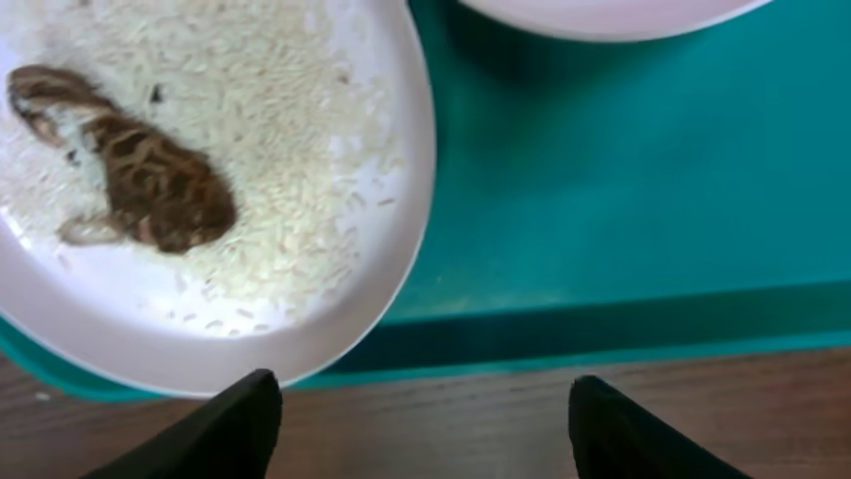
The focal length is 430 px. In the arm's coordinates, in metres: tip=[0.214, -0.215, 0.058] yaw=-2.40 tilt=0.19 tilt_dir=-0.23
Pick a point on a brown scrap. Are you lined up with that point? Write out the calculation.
Brown scrap: pixel (161, 188)
Going straight down, the gripper lands at: (443, 287)
Gap right in the image ≈ -0.080 m
Gap up in the image ≈ 0.038 m
Image right, in the arm's axes = (cos(yaw), sin(yaw)) = (cos(-2.40), sin(-2.40)) = (-0.737, -0.675)
Image up, in the arm's axes = (-sin(yaw), cos(yaw)) = (0.675, -0.737)
Move = gap right × image right + gap up × image up = -0.080 × (-0.737, -0.675) + 0.038 × (0.675, -0.737) = (0.085, 0.026) m
New position = tip + move = (0.214, -0.215) + (0.085, 0.026) = (0.299, -0.189) m
Length of the move = √(0.085² + 0.026²) = 0.089 m
Lined up (within 0.02 m)? 0.089 ≥ 0.02, so no
